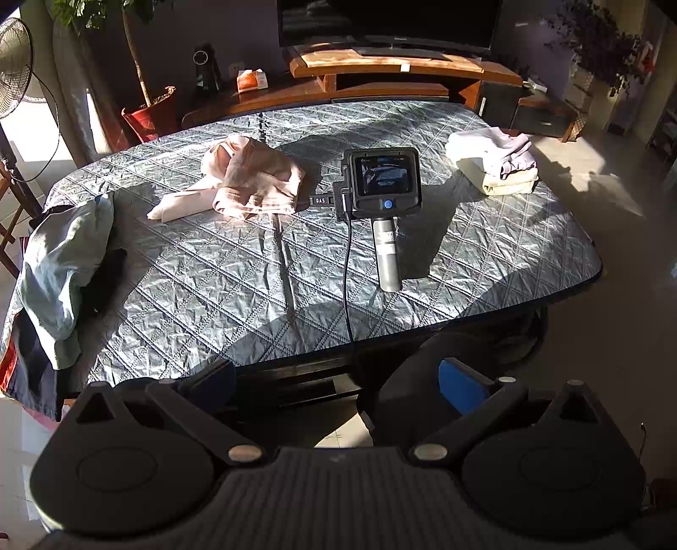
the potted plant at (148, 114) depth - 94 centimetres.
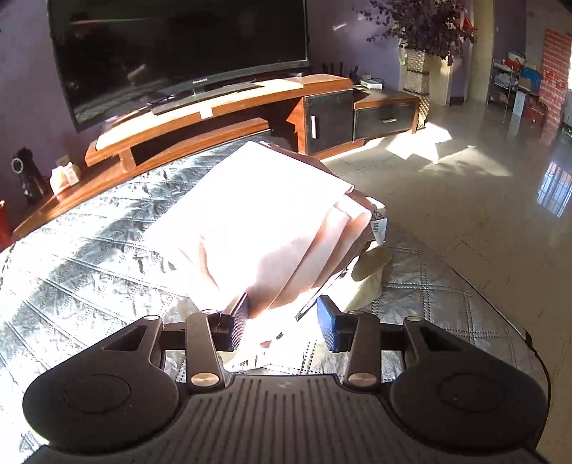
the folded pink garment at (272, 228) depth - 14 centimetres.
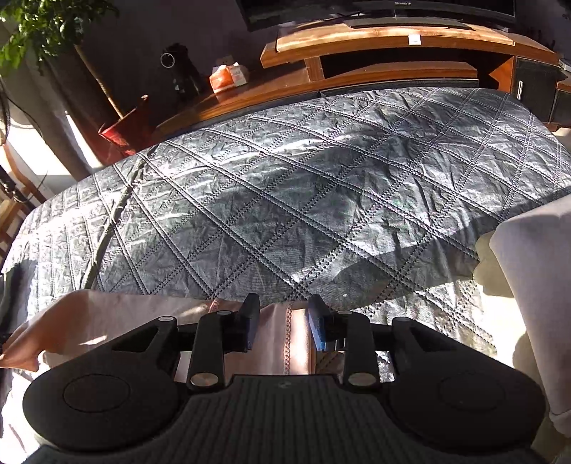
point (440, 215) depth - 18 centimetres.
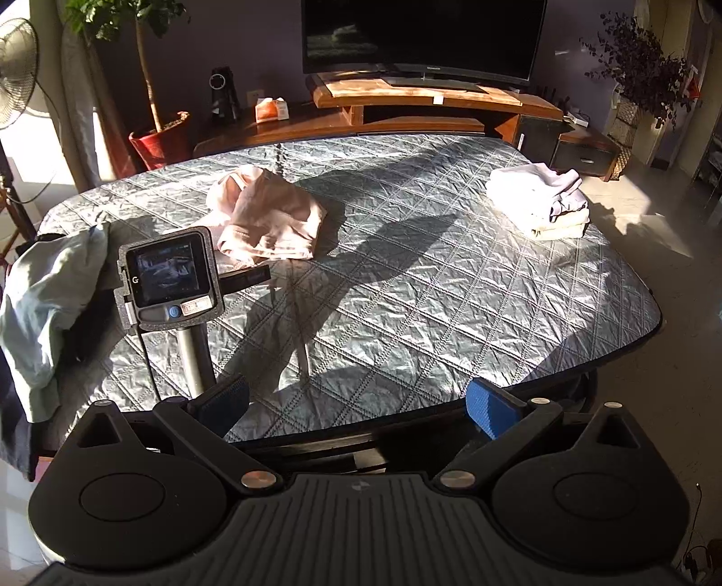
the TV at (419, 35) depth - 102 centimetres.
